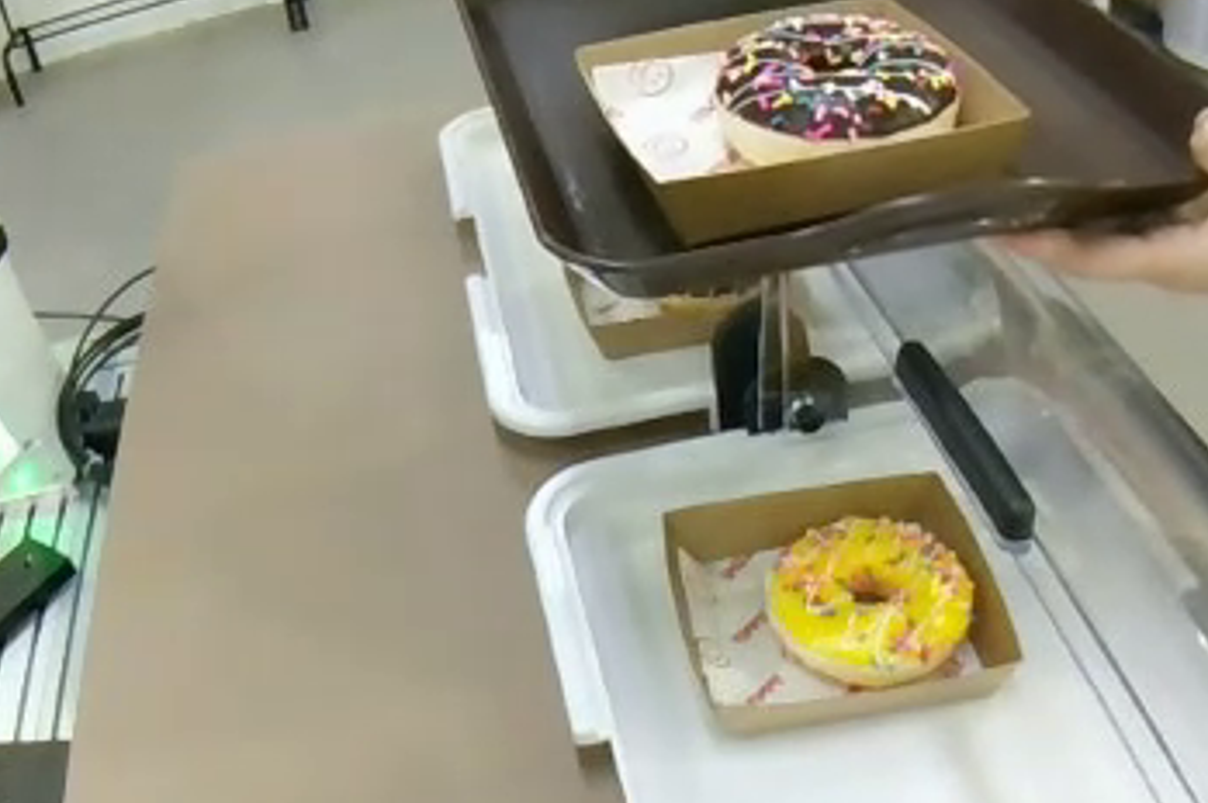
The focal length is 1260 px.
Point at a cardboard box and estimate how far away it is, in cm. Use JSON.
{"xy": [745, 527], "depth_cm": 62.2}
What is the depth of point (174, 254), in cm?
97.1
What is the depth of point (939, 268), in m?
0.488
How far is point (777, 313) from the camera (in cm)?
63.7
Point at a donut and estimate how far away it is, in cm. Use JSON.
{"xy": [867, 603], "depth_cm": 56.4}
